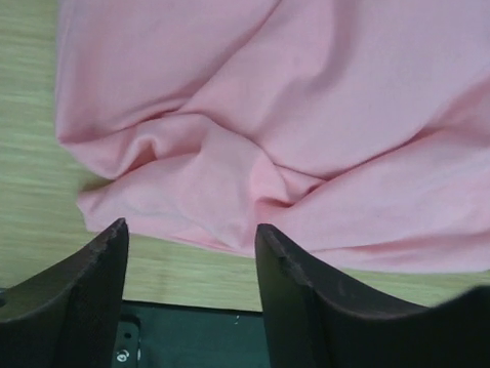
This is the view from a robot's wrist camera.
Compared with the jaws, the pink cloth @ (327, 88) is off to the right.
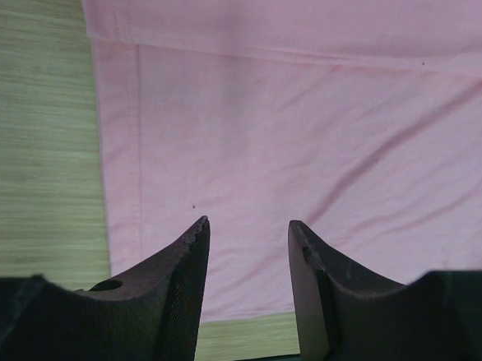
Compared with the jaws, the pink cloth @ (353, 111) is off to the right.
